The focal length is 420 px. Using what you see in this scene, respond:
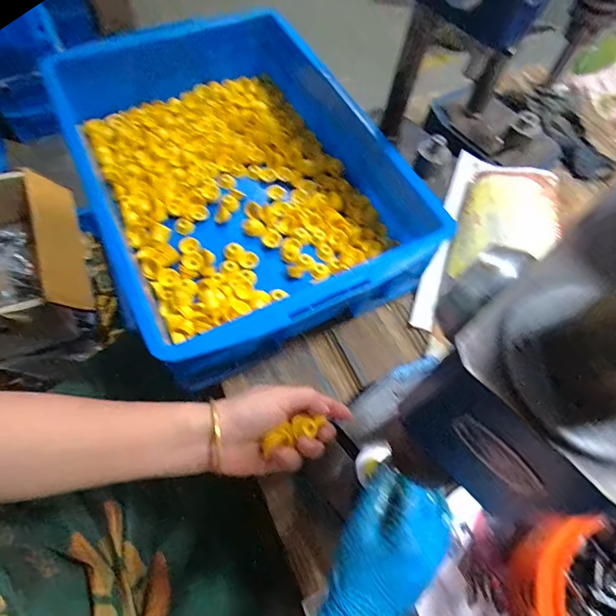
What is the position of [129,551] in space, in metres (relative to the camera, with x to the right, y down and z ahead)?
(-0.169, 0.230, 0.396)

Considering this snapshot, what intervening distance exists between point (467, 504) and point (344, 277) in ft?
0.840

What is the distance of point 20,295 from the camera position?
2.720 feet

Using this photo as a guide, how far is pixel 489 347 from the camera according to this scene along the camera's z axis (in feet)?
0.413

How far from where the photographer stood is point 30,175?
0.787 metres

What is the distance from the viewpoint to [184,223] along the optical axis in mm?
563

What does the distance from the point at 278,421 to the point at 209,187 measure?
377 millimetres

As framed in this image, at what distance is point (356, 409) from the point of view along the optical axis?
42.8 centimetres

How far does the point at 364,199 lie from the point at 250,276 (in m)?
0.209

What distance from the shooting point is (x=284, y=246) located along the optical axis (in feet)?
1.824

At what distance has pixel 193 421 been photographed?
0.328 metres

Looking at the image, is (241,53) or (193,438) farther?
(241,53)

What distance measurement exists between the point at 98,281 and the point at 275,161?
0.637 meters

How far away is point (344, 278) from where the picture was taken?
0.430 meters

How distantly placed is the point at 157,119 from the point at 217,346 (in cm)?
43.1

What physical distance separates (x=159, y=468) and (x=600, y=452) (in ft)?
0.976

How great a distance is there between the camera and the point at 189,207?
57.7 centimetres

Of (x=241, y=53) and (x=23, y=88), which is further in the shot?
(x=23, y=88)

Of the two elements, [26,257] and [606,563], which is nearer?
[606,563]

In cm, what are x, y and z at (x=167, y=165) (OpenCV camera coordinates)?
(-20.1, -20.4, 59.6)

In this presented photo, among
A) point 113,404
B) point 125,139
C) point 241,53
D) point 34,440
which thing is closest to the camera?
point 34,440

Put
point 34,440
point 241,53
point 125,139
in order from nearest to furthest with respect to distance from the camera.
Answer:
1. point 34,440
2. point 125,139
3. point 241,53

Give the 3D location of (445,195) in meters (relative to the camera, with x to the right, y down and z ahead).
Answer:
(0.195, -0.160, 0.586)
